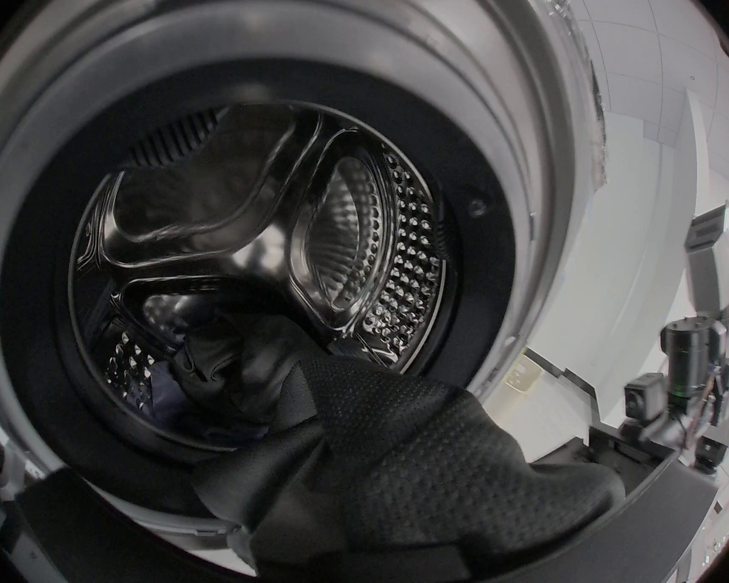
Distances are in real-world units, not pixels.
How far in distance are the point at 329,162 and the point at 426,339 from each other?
299mm

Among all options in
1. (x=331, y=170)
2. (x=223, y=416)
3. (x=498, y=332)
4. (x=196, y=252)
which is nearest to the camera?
(x=498, y=332)

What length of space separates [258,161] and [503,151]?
0.306m

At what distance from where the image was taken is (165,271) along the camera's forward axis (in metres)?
0.248

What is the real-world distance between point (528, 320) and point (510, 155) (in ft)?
0.639

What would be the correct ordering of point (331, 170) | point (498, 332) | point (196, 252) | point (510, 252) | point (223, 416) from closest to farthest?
point (510, 252), point (498, 332), point (223, 416), point (196, 252), point (331, 170)

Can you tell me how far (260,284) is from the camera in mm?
332

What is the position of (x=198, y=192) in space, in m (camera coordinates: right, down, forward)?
(-0.222, -0.134, 0.236)

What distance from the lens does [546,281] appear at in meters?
0.181

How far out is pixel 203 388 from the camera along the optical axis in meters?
0.219

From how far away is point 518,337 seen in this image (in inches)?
8.42

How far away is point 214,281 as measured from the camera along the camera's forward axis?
0.949ft

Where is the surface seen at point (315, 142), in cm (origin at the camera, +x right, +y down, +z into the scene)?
(-7.3, -22.7, 29.0)

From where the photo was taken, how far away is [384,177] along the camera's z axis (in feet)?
1.186

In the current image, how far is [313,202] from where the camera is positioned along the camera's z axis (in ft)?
1.064

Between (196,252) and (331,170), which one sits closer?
(196,252)

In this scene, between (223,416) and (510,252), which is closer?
(510,252)

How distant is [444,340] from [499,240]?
13.0cm

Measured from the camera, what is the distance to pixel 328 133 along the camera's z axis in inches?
11.41

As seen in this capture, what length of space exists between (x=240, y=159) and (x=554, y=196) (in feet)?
1.150

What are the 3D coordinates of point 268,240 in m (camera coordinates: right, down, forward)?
(-0.140, -0.074, 0.300)

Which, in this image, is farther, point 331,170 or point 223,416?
point 331,170

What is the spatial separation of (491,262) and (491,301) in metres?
0.036
